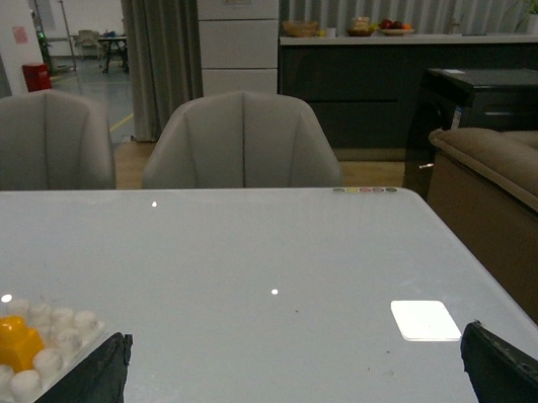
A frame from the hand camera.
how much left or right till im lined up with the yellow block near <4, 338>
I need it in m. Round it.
Around 0.25 m left.
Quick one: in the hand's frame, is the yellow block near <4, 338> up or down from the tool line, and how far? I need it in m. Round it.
Shift 0.21 m down.
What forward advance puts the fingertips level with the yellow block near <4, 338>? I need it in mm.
About 226 mm, forward only.
